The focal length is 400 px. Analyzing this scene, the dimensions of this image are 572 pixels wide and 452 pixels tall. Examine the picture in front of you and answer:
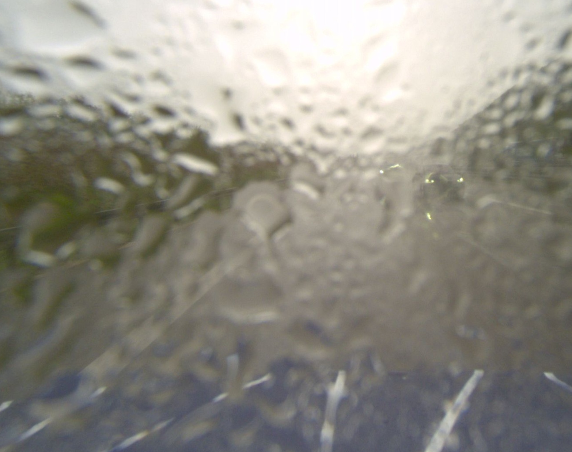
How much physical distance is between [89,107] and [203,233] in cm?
1626

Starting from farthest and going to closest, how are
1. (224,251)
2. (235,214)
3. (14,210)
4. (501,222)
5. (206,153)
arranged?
(206,153)
(235,214)
(14,210)
(501,222)
(224,251)

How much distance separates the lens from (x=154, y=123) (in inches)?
1213

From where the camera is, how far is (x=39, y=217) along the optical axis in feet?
41.5

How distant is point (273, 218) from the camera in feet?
43.5

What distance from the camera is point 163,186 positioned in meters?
21.6

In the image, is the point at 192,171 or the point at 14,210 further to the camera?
the point at 192,171

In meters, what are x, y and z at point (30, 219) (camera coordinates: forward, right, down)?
(12.41, -6.90, -0.31)

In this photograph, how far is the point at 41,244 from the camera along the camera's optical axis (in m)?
7.53

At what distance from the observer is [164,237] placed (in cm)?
1087

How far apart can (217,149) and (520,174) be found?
28.6 metres

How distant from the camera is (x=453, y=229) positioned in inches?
379

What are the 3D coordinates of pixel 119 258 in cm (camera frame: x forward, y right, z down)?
(844, -309, 54)

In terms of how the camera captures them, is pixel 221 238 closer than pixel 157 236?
Yes

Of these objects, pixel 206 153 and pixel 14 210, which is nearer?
pixel 14 210

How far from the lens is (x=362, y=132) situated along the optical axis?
287 centimetres

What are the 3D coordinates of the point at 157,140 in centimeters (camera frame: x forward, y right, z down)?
(3026, -904, -639)

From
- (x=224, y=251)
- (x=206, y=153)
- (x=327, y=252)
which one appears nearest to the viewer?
(x=327, y=252)

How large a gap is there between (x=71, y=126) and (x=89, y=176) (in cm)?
617

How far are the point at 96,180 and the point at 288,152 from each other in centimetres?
6131

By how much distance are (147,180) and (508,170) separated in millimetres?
24327

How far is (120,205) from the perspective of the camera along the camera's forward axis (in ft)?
54.5

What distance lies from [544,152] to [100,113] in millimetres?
44631
